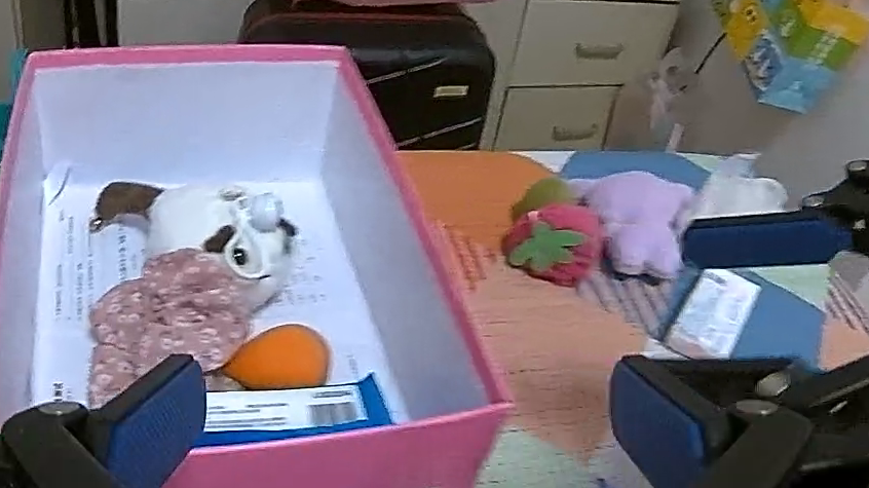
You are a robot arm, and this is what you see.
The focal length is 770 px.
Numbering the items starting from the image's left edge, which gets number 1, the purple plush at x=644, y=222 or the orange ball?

the orange ball

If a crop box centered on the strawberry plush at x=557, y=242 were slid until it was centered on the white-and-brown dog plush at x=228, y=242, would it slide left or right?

left

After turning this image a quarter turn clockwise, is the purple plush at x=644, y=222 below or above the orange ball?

below

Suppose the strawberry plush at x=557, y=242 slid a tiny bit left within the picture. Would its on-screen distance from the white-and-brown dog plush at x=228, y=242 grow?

no

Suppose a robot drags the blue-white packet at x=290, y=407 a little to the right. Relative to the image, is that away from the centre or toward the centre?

toward the centre

